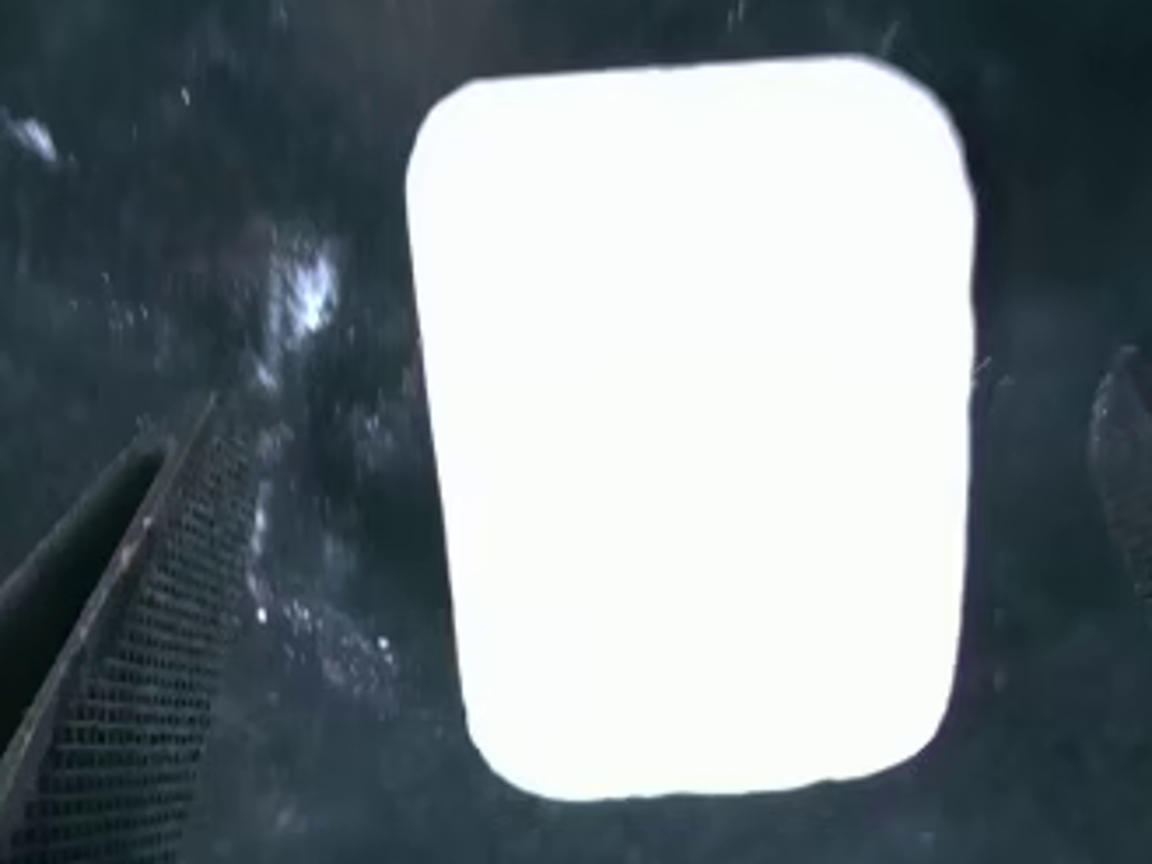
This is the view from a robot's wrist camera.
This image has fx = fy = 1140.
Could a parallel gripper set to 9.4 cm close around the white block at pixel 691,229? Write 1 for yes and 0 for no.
1

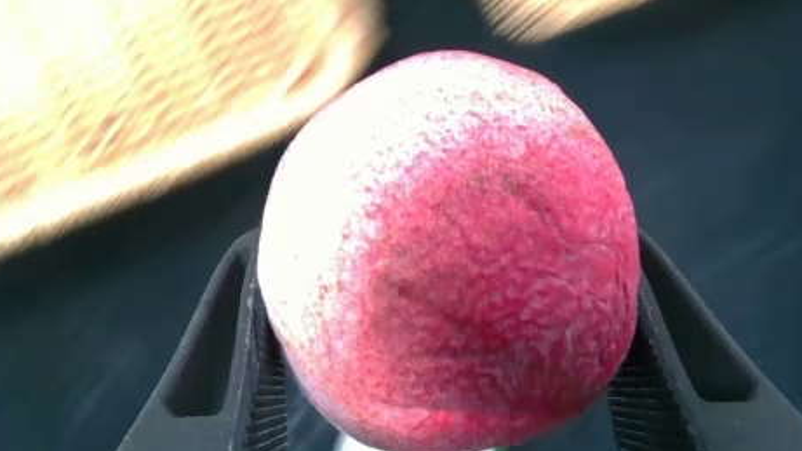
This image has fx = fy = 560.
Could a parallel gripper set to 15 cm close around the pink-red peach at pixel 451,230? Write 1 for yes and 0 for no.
1

